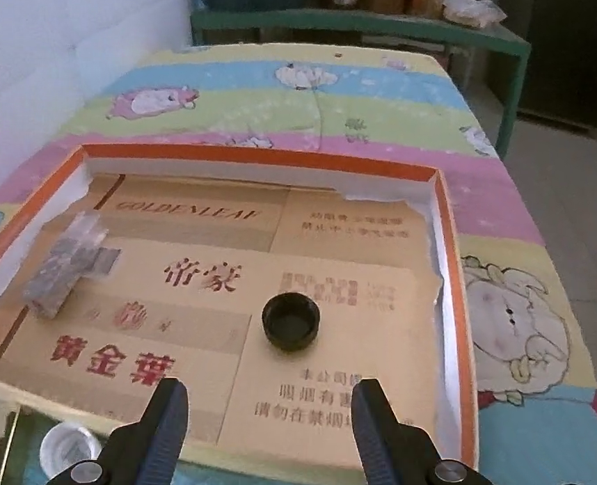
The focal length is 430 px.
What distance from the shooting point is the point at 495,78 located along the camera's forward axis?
6.552ft

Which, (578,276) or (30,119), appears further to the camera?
(578,276)

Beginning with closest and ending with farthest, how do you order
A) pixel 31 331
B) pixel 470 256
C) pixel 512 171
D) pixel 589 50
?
pixel 31 331 → pixel 470 256 → pixel 512 171 → pixel 589 50

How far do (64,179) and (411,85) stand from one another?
44.7cm

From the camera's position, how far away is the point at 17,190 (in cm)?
34.7

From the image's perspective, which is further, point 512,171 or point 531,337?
point 512,171

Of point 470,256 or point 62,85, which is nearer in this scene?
point 470,256

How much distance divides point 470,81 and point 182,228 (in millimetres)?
2229

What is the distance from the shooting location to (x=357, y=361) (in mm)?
216

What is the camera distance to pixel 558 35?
1.542 metres

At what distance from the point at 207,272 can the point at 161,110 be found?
29.1cm

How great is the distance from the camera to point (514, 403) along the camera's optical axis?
19.9 centimetres

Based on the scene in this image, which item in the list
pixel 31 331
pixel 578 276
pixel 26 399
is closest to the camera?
pixel 26 399

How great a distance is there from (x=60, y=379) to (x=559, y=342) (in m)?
0.297

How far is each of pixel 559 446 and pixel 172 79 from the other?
597 mm

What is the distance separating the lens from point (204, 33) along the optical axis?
0.946 metres

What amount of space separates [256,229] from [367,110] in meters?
0.252

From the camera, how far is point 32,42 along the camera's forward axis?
0.388 metres

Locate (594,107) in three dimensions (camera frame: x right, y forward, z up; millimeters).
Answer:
(1511, 1734, 716)

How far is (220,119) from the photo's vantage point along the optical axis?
443 millimetres

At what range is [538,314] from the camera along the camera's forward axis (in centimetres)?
24.6

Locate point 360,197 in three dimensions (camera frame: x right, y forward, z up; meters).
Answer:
(0.047, 0.326, 0.034)

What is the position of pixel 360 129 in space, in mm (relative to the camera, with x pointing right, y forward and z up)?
(64, 429, 116)
